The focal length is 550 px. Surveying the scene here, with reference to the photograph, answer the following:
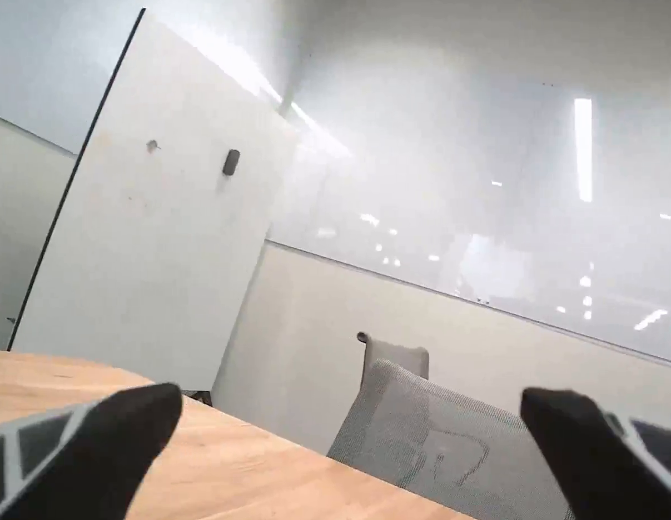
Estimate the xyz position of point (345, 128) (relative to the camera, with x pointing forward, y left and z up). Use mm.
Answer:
(3188, -56, 787)

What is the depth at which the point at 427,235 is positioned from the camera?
2827 millimetres

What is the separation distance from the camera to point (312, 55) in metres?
3.428

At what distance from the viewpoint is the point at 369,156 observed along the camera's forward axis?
3081 millimetres

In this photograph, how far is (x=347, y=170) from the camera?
3121 mm

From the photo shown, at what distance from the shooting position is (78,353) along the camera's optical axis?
2.135 m

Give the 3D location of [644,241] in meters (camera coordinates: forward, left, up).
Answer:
(2.388, -1.430, 0.084)

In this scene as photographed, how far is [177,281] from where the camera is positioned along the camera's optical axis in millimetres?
2497

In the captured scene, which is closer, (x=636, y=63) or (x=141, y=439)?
(x=141, y=439)

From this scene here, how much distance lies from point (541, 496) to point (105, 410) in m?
0.920

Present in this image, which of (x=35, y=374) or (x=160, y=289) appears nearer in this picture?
(x=35, y=374)

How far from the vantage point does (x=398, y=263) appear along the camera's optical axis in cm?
285.4

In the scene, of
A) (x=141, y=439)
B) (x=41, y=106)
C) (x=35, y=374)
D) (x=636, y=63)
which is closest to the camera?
(x=141, y=439)

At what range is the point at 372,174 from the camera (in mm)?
3047

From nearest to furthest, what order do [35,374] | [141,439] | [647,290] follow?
1. [141,439]
2. [35,374]
3. [647,290]

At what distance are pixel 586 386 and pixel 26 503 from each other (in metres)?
2.618

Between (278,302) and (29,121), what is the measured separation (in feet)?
5.214

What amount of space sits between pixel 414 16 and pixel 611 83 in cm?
123.9

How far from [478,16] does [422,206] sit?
1.185m

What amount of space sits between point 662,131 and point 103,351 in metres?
2.764

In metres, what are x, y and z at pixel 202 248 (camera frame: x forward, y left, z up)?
(2.588, 0.643, 0.057)

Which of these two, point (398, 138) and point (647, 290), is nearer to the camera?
point (647, 290)

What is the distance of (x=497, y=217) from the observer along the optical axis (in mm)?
2701
